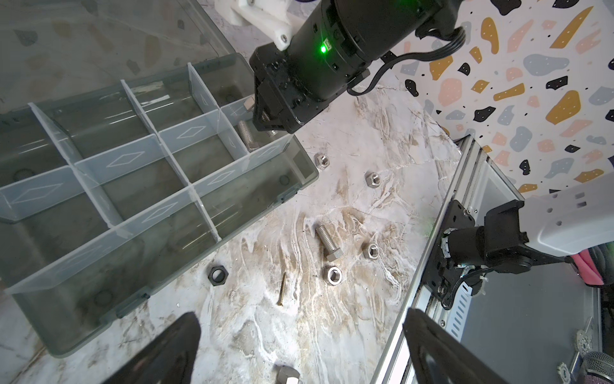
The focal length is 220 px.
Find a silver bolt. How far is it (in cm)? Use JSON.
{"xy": [335, 252], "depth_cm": 30.8}
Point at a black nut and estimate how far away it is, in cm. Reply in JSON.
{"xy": [218, 274], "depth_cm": 26.6}
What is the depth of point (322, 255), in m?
0.33
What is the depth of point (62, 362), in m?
0.20
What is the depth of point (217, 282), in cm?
25.7
